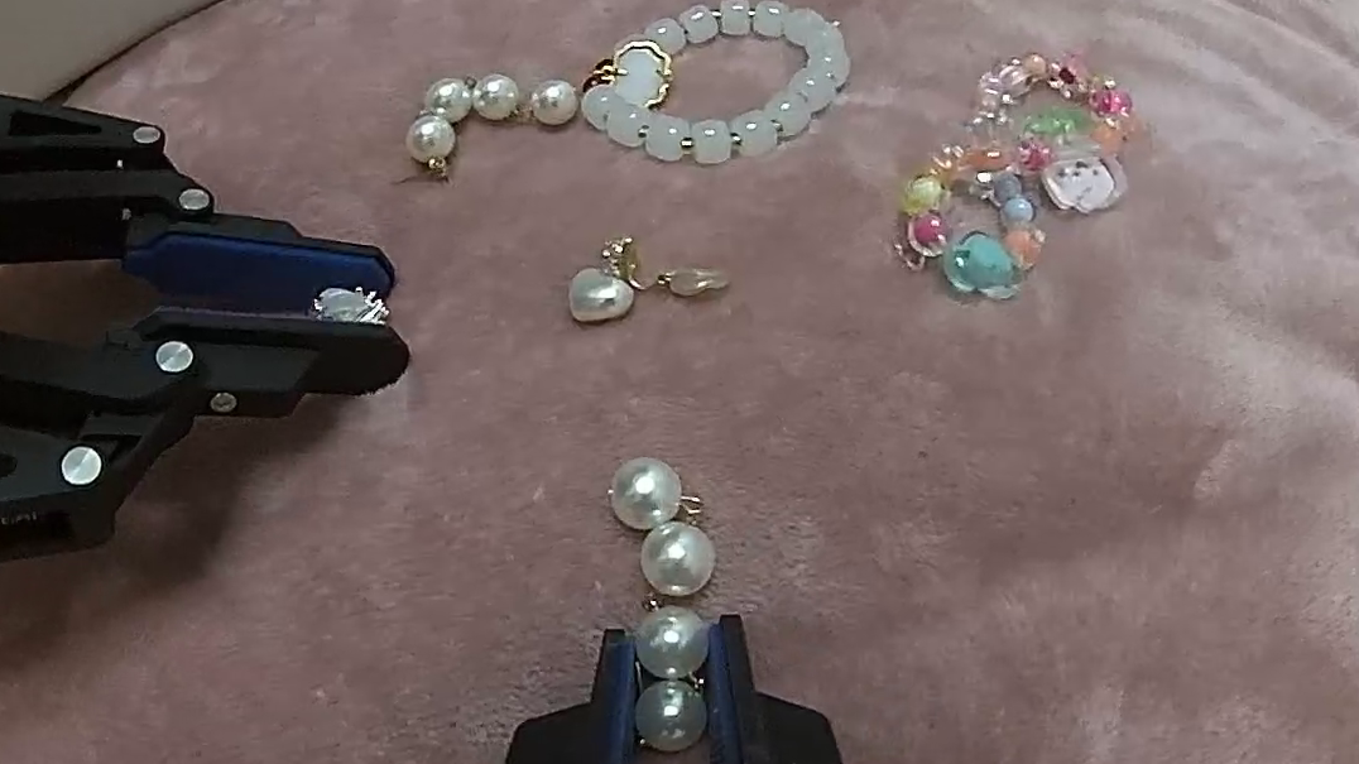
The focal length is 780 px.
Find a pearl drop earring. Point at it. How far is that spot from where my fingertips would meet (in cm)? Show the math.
Where the fingertips would meet: at (681, 666), depth ≈ 12.9 cm
Pearl drop earring: at (670, 572), depth ≈ 11.9 cm
Forward = object depth - fingertip depth = 11.9 - 12.9 = -1.0 cm
Right of the fingertips ≈ -0.2 cm
Down from the fingertips ≈ -1.8 cm
Straight-line distance = √(forward² + right² + down²) = √((-1.0)² + (-0.2)² + (-1.8)²) = 2.1 cm
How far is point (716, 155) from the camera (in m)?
0.162
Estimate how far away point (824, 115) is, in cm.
16.4
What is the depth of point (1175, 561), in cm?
11.0
